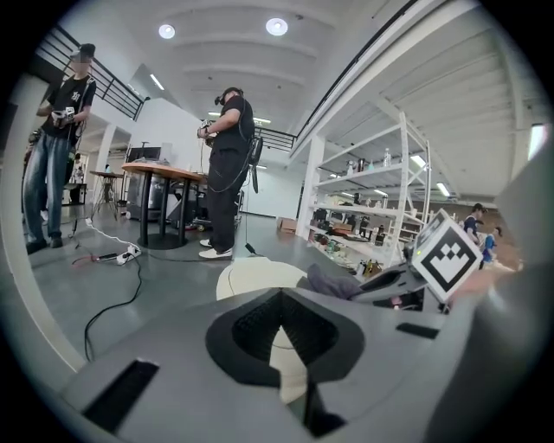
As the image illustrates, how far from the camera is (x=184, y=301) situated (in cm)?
54.5

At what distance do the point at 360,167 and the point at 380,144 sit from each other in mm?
387

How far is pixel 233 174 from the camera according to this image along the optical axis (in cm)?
99.5

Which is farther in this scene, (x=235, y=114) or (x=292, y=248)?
(x=292, y=248)

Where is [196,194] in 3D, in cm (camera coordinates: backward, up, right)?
(-173.8, 41.8, -121.7)

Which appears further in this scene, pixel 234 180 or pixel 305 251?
pixel 305 251

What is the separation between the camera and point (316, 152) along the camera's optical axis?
2.627 m

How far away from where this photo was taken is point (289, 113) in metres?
5.551

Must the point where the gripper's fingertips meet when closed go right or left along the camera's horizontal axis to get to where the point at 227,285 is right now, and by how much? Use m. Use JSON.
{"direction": "left", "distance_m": 0.103}

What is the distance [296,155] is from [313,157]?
5.119ft

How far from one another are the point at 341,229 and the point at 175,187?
2.691m

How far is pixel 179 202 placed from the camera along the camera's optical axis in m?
1.648

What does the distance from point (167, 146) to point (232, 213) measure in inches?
135.43

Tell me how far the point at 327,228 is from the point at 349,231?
1.273 ft

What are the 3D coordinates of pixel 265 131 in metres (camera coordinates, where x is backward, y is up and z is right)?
(-4.896, 3.850, -0.534)

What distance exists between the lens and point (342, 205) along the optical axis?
1705 millimetres

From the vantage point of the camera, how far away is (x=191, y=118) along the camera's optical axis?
2.737 meters

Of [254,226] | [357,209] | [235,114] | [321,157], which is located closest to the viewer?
[235,114]

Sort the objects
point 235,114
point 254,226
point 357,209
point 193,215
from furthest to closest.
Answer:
1. point 254,226
2. point 193,215
3. point 357,209
4. point 235,114

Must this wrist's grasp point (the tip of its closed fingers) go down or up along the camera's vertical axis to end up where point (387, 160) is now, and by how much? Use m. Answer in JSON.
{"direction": "up", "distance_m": 0.676}

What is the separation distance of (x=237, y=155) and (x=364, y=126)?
2786 millimetres

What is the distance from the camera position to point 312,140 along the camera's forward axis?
2.706 m

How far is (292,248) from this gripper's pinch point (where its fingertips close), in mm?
1833

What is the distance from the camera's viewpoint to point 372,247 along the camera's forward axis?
135.7 cm

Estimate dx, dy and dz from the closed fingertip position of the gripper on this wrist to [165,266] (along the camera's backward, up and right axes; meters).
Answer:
(-0.676, -0.281, -0.860)

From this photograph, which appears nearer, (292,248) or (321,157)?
(292,248)

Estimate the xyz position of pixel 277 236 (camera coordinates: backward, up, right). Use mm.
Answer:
(-2503, -279, -9)
